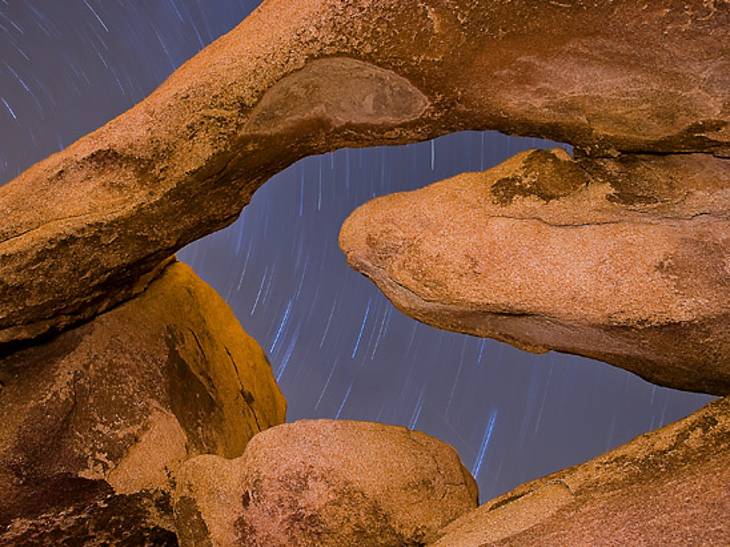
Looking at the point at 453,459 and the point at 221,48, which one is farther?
the point at 453,459

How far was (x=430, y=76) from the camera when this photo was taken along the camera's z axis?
2839mm

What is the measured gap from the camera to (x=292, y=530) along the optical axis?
3.38m

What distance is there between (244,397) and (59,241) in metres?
2.10

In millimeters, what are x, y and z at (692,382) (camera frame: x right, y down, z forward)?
(1581, 526, 3201)

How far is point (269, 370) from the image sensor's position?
549 cm

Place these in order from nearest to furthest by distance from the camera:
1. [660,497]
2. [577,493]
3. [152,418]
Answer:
[660,497] < [577,493] < [152,418]

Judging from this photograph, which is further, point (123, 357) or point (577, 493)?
point (123, 357)

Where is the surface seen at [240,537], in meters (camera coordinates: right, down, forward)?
(-0.64, 1.36, 3.47)

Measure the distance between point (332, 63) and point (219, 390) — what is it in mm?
2544

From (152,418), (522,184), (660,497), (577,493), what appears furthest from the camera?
(152,418)

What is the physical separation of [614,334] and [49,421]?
2.94m

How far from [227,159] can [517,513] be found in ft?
6.64

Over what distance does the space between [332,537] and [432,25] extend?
246 centimetres

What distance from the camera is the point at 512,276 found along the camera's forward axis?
9.90 feet

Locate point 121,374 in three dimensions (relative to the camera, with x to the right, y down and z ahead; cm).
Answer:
(-142, 59, 390)

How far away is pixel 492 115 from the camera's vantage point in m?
2.91

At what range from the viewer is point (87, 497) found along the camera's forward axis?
362cm

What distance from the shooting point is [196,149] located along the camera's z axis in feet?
10.1

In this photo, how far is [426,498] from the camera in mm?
3377

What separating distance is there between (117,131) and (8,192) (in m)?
0.64

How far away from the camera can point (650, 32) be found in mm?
2495
